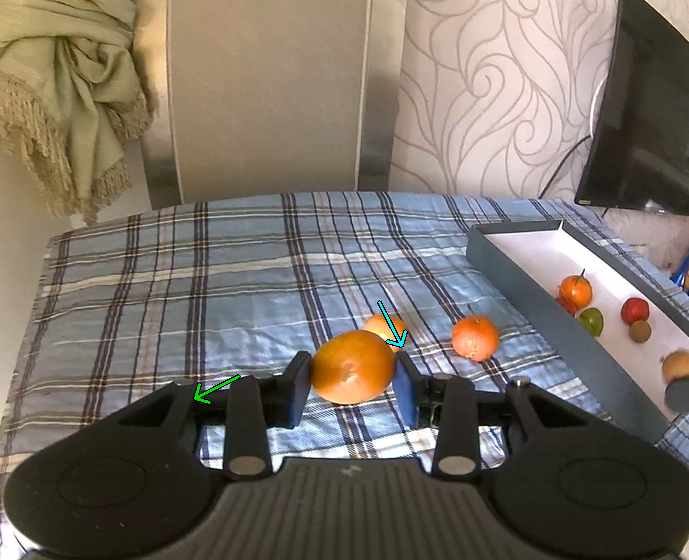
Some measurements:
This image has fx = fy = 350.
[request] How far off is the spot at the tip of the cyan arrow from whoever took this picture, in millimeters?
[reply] 267 millimetres
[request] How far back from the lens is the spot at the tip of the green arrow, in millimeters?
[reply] 86 millimetres
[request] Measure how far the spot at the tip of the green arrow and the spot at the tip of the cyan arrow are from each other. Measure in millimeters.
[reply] 200 millimetres
